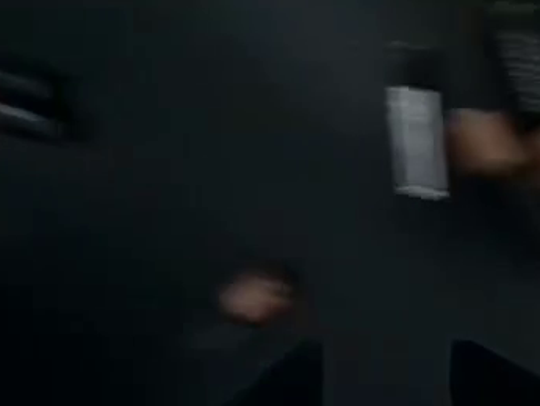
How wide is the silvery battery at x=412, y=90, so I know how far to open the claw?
roughly 1.7 cm
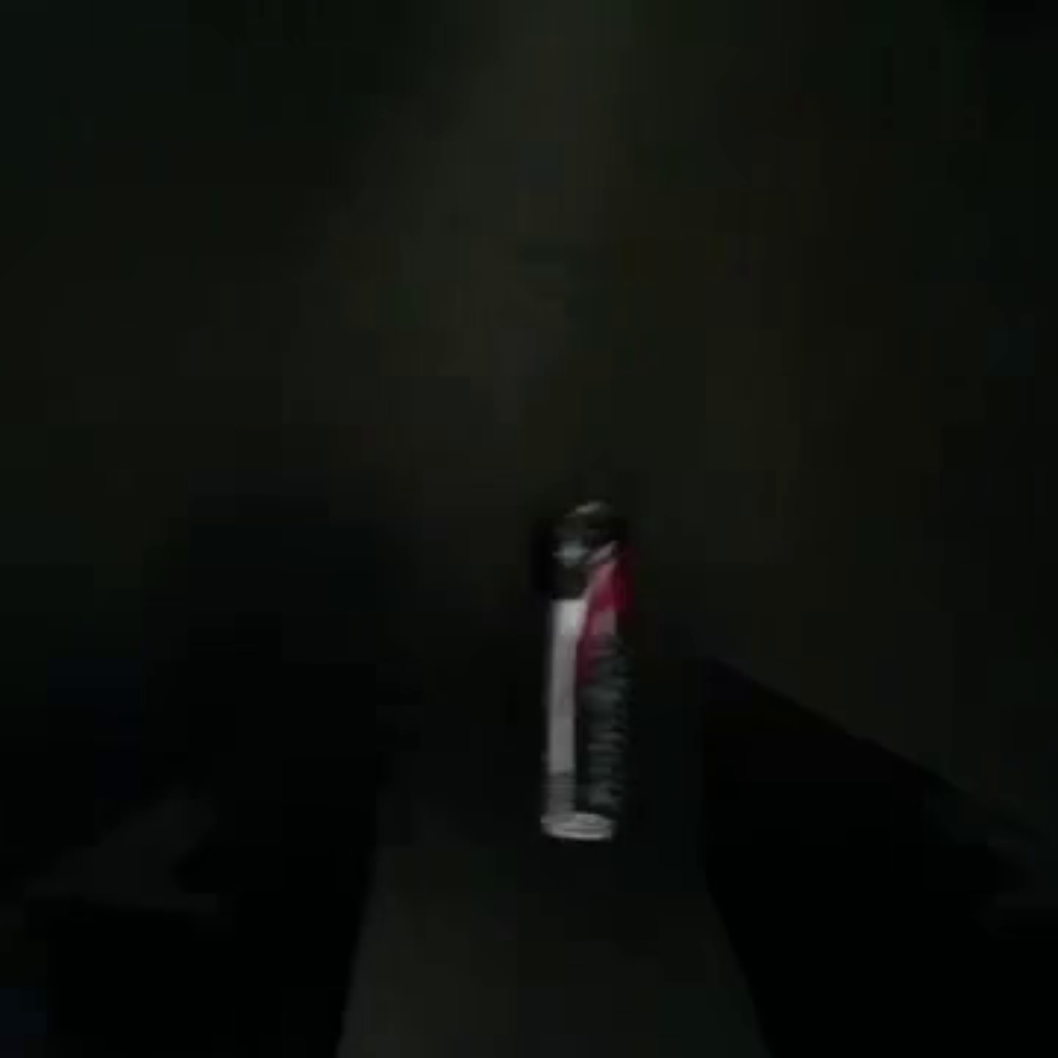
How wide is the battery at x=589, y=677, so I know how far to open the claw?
roughly 1.1 cm
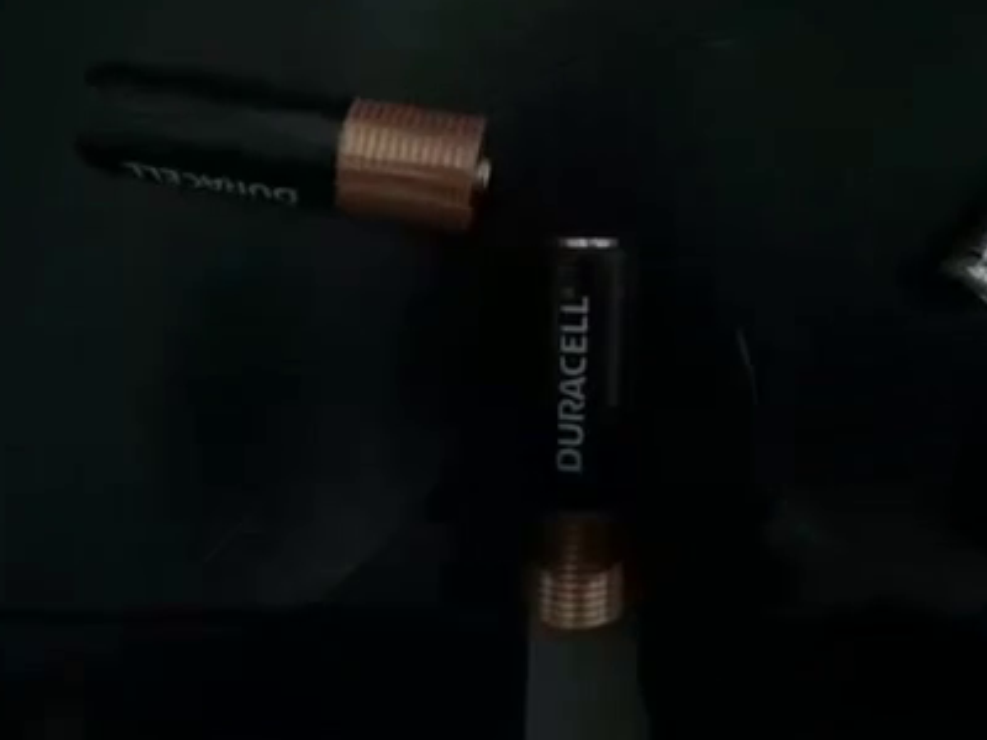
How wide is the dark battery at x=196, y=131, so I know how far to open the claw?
roughly 1.3 cm
